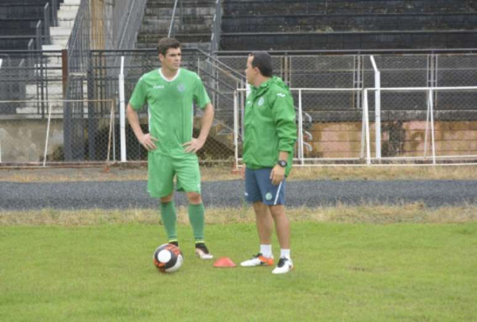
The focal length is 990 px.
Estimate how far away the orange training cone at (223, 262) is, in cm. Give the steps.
Endpoints: (213, 264), (236, 264)
Physical size ≈ 20.4 cm
Size in pixels = 236 - 213 = 23 px
Distance = focal length * physical size / size in pixels = 990 * 20.4 / 23 = 878.1 cm
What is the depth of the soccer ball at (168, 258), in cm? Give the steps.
Endpoints: (153, 258), (182, 258)
Physical size ≈ 25.1 cm
Size in pixels = 182 - 153 = 29 px
Distance = focal length * physical size / size in pixels = 990 * 25.1 / 29 = 856.9 cm
